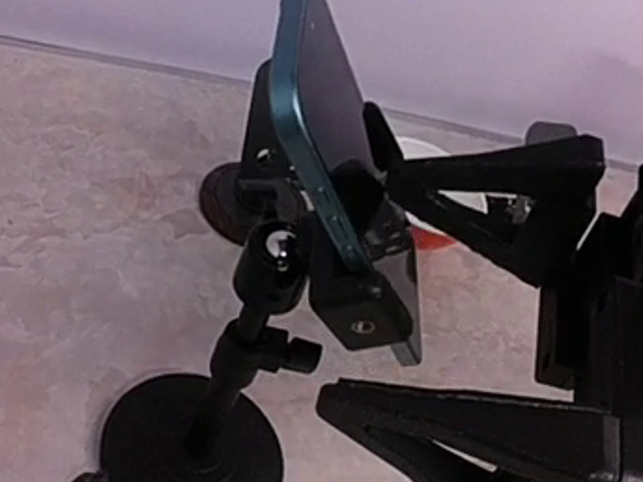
What's the 3D distance the phone stand at (x=195, y=456) to the spot at pixel (x=10, y=288)?
[A] 301 mm
[B] 536 mm
[C] 95 mm
[D] 170 mm
D
What's the 3D distance the spot at pixel (x=249, y=453) to the spot at pixel (x=238, y=19)?
[A] 703 mm
[B] 429 mm
B
What's the 3D distance the spot at pixel (x=184, y=481) to the spot at pixel (x=300, y=331)?
[A] 157 mm
[B] 95 mm
A
What's the 3D distance the spot at pixel (x=2, y=23) to the spot at pixel (x=200, y=370)?
[A] 1123 mm
[B] 413 mm
[C] 681 mm
[D] 250 mm
B
How far does the camera sit from the spot at pixel (x=249, y=453)?
[A] 178 mm
[B] 854 mm
[C] 390 mm
C
